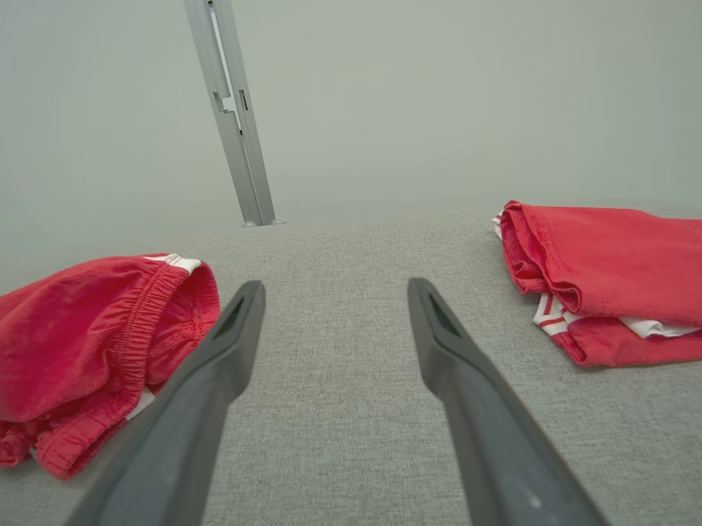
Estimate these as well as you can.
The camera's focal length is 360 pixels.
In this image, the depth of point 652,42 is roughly 60.1 centimeters.
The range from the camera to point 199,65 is 61.6 centimeters.
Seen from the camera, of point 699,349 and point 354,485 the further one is point 699,349.
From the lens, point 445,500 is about 17.2 centimeters away.
